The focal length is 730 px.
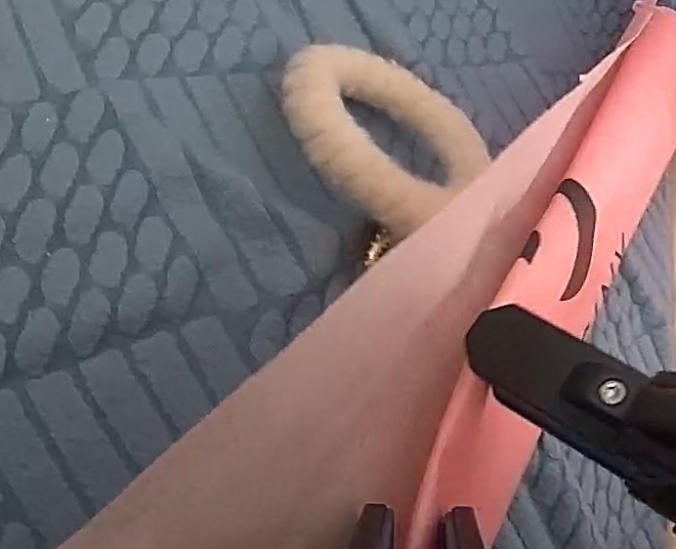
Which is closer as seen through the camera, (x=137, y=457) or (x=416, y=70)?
(x=137, y=457)

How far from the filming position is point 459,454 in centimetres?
14.4

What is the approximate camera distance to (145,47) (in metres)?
0.165

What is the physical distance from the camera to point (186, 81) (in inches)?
6.69

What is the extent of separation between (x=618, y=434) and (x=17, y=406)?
0.111 meters

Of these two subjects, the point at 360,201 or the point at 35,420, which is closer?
the point at 35,420

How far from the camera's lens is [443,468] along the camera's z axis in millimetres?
140

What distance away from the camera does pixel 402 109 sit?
0.204 m

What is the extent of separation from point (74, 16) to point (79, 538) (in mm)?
114

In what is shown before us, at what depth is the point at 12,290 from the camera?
132 mm

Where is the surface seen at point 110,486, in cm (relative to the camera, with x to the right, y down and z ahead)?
(-4.6, 4.1, 13.4)

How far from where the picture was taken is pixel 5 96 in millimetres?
140

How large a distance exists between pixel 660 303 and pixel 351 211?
17.6 cm

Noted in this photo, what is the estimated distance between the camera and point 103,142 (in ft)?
0.499

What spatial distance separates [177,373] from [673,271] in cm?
25.5

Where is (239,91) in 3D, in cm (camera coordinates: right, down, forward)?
(-2.6, -4.7, 18.0)
